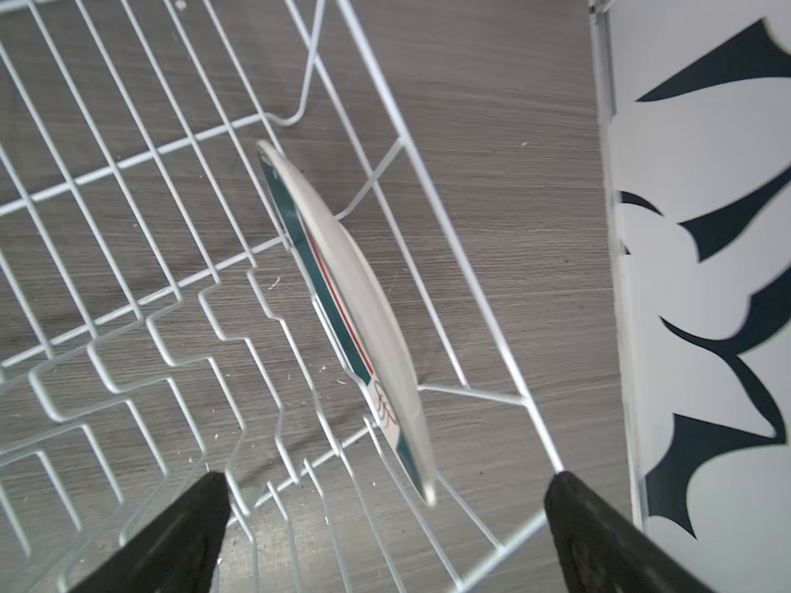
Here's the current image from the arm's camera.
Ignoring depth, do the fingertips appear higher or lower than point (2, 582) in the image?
Higher
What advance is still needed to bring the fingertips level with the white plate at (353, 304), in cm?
Roughly 2.5 centimetres
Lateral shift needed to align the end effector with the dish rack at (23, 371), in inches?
9.7 inches left
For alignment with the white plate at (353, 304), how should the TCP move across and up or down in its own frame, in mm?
13 millimetres left and 41 millimetres up
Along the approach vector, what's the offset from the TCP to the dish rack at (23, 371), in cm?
Roughly 11.3 centimetres
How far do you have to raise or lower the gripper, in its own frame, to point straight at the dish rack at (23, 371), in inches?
2.1 inches down
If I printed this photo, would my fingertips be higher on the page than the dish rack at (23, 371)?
No
